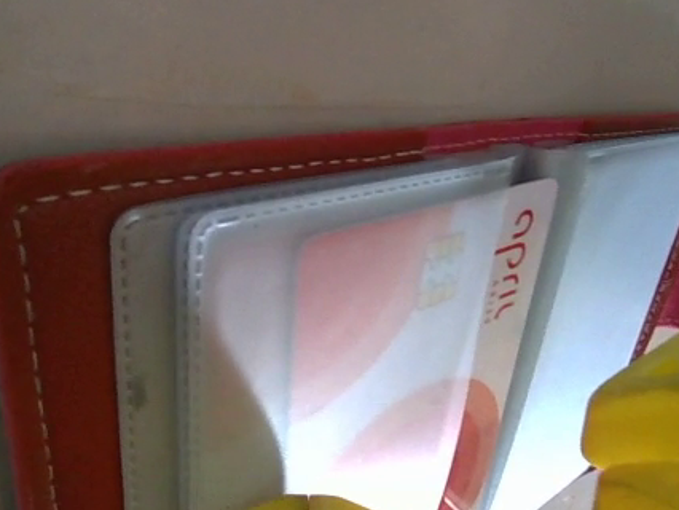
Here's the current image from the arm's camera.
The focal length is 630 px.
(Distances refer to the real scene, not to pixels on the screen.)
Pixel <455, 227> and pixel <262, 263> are 33 mm apart.
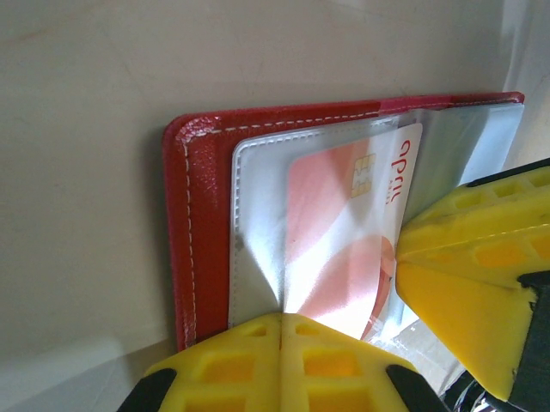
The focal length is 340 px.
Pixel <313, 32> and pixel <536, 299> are 77 mm apart.
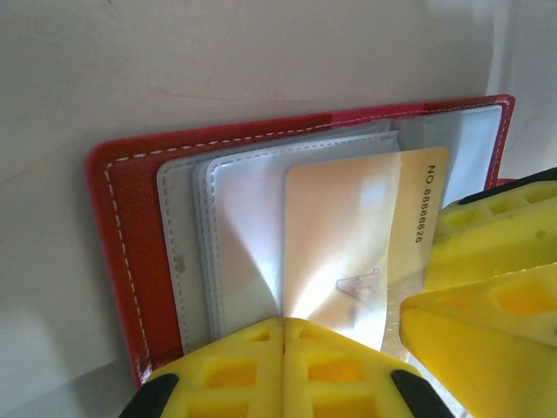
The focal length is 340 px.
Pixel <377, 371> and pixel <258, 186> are 43 mm apart.
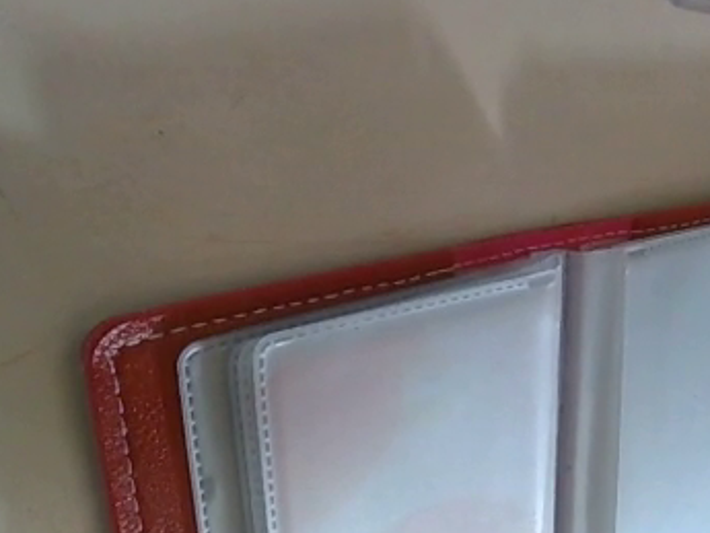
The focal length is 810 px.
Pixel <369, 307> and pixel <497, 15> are 51 mm apart.
